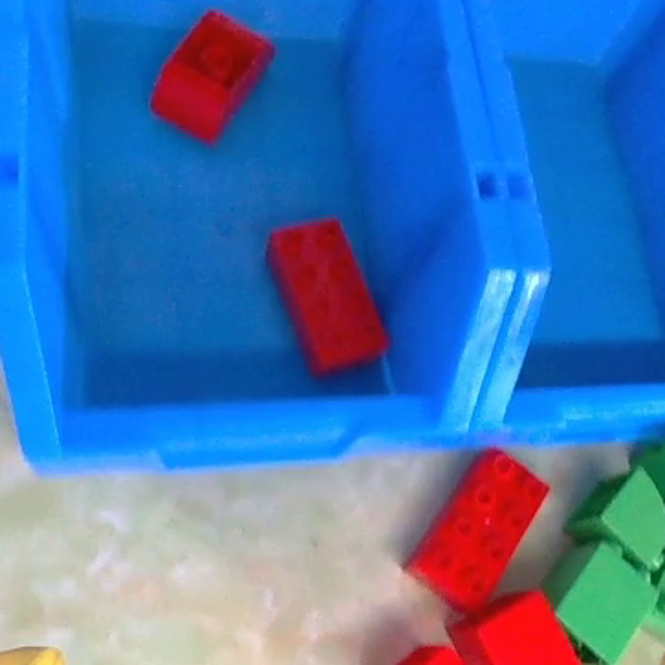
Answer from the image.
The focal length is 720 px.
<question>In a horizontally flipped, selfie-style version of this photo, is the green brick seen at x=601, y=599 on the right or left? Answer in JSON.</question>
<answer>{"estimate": "left"}</answer>
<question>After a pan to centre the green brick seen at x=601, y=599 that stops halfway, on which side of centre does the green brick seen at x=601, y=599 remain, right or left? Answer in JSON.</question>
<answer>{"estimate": "right"}</answer>
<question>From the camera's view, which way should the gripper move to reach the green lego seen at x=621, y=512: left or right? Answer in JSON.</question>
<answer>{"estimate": "right"}</answer>
